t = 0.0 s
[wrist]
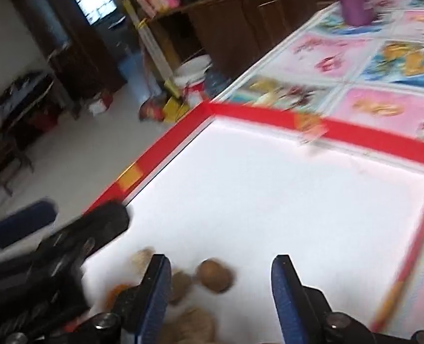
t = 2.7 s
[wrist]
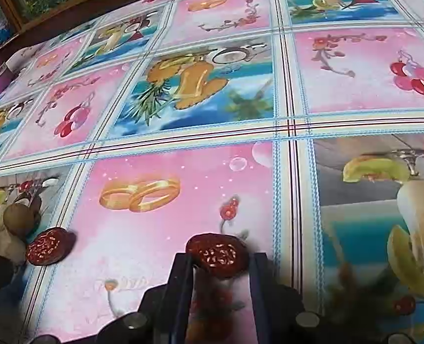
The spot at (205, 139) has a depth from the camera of 0.19 m.
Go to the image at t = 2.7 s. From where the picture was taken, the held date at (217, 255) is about 0.12 m away.
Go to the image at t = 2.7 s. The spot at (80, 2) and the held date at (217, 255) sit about 1.31 m from each other.
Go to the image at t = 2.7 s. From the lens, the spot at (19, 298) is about 0.15 m away.
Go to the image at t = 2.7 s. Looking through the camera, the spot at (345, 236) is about 0.12 m away.
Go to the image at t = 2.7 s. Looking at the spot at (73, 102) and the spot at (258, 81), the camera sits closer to the spot at (258, 81).
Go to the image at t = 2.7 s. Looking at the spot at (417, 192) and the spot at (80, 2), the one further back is the spot at (80, 2).
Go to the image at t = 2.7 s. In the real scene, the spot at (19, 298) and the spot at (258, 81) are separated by 0.22 m, point to point.
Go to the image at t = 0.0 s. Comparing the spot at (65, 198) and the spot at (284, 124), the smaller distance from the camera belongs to the spot at (284, 124).
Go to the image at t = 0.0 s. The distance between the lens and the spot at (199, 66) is 1.89 m.
